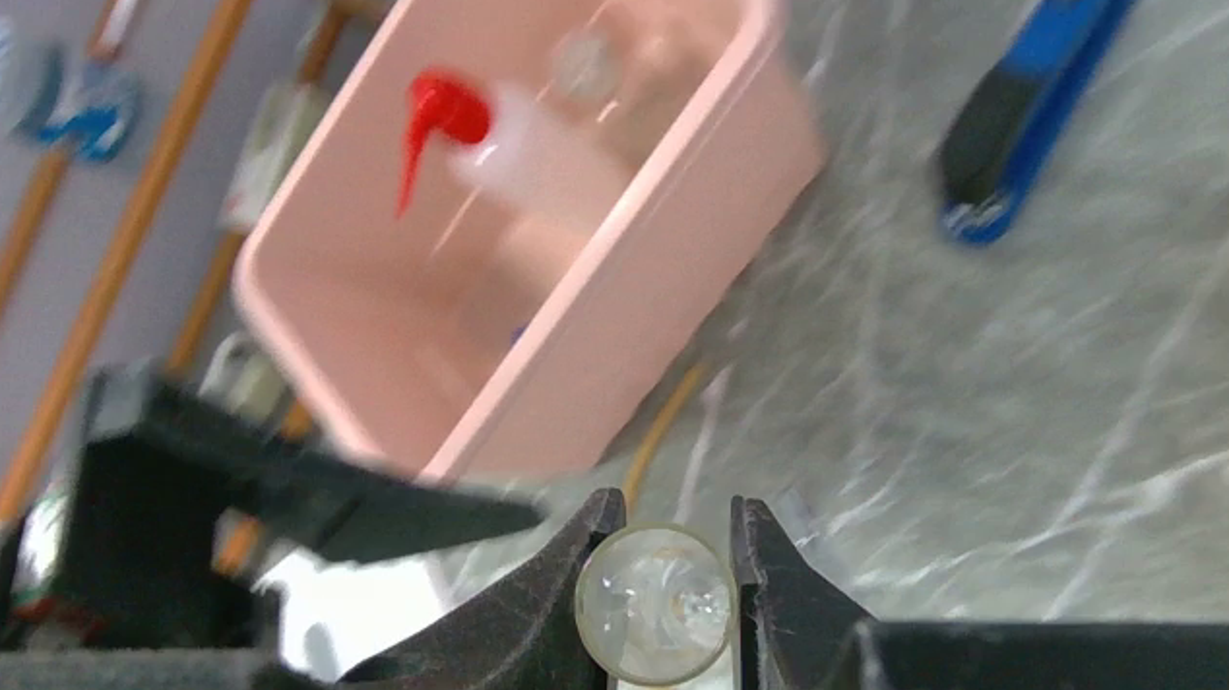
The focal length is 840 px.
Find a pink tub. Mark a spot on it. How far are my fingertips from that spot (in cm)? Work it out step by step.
Where the fingertips would meet: at (682, 514), depth ≈ 14.9 cm
Pink tub: at (473, 355), depth ≈ 56.4 cm
Ahead = object depth − fingertip depth = 56.4 − 14.9 = 41.5 cm
Right of the fingertips ≈ -15.6 cm
Down from the fingertips ≈ -5.4 cm
Total distance = √(ahead² + right² + down²) = √(41.5² + (-15.6)² + (-5.4)²) = 44.7 cm
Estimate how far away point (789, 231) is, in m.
0.482
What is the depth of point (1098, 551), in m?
0.385
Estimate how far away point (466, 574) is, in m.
0.550
